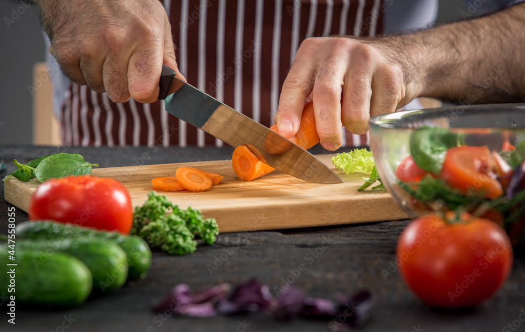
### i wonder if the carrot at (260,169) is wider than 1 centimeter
Yep

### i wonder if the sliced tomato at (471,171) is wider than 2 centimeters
Yep

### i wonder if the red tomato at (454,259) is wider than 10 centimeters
Nope

